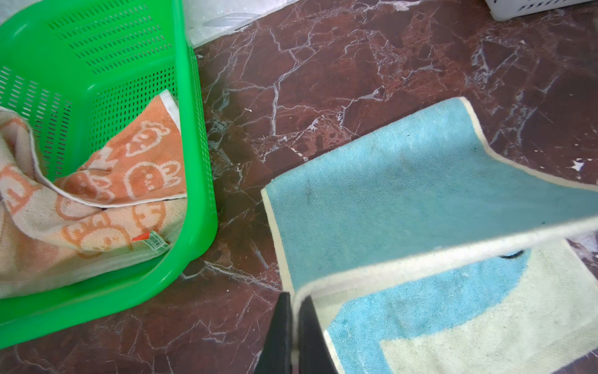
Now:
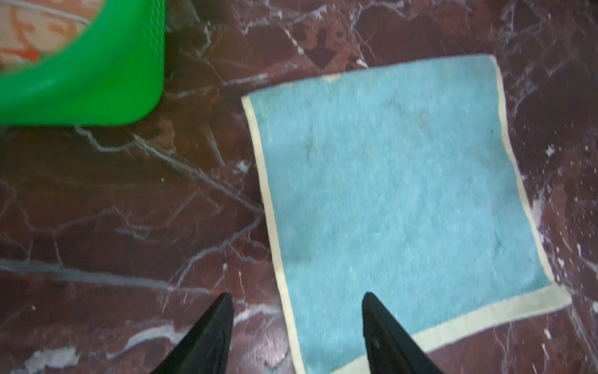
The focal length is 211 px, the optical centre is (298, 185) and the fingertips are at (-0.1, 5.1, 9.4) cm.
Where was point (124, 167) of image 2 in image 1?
[201, 287]
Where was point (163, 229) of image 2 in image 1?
[234, 331]
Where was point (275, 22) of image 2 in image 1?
[282, 145]
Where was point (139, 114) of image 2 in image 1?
[206, 247]
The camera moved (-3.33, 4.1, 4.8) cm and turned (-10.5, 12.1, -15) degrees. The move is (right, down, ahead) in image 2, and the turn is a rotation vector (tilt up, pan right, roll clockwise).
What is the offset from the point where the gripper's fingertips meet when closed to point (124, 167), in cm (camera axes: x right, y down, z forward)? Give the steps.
Same point in image 1: (201, 287)
Lens distortion: small, but non-square pixels can throw off triangulation
Estimated depth ≈ 17.0 cm
Right of the camera = (x - centre x) * depth / focal length = (124 - 298) * 17.0 / 211 = -14.0 cm
Down from the camera = (y - centre y) * depth / focal length = (167 - 185) * 17.0 / 211 = -1.5 cm
Offset = (right, down, depth) - fingertips = (-14.0, -1.5, 17.0) - (-0.1, 5.1, 9.4) = (-13.9, -6.6, 7.6) cm
Would the fingertips close on that exact spot? no
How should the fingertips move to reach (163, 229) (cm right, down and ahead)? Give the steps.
Same point in image 1: (234, 331)
Lens distortion: small, but non-square pixels can throw off triangulation
Estimated depth ≈ 16.8 cm
Right of the camera ≈ -10.7 cm
Down from the camera ≈ 3.3 cm
Offset = (right, down, depth) - fingertips = (-10.7, 3.3, 16.8) - (-0.1, 5.1, 9.4) = (-10.6, -1.8, 7.4) cm
Would the fingertips close on that exact spot? no
